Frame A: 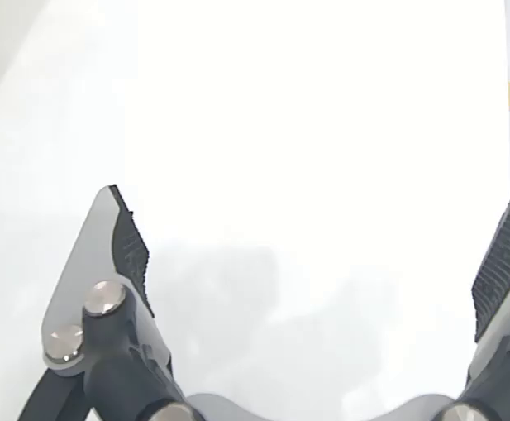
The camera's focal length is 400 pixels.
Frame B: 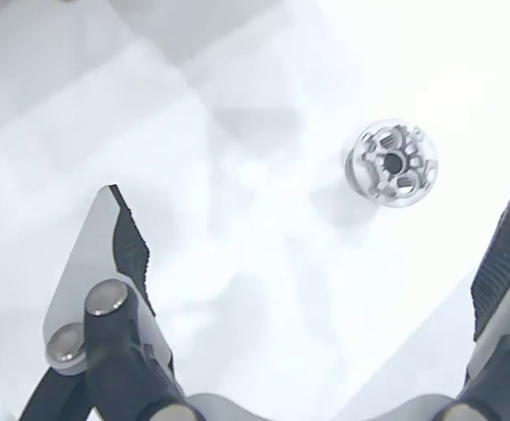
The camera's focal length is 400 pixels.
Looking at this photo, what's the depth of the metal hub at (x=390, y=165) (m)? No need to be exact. roughly 0.24 m
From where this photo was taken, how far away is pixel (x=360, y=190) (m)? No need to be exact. roughly 0.30 m
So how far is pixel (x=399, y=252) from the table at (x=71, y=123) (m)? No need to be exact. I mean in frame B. roughly 0.26 m
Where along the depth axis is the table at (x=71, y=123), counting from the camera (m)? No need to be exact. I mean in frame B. roughly 0.31 m
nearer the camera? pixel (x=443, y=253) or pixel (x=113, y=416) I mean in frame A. pixel (x=113, y=416)
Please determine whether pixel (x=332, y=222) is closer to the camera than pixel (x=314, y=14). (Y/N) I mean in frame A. Y
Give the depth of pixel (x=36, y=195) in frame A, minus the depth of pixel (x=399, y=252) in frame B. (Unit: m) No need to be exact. -0.04 m
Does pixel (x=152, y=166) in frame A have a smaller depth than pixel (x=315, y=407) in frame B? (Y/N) Y
